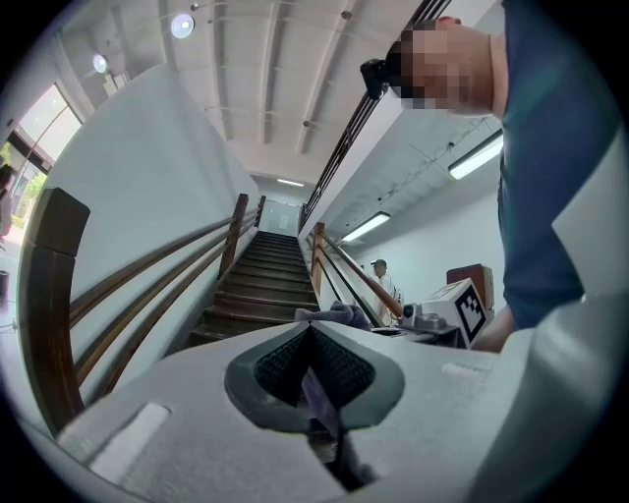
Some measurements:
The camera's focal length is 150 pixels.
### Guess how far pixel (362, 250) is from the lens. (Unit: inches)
128.1 inches

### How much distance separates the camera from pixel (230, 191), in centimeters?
174.5 centimeters

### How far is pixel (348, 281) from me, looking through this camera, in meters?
1.295 meters

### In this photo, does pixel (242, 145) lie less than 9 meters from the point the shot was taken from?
yes

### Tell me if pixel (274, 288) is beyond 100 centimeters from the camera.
yes

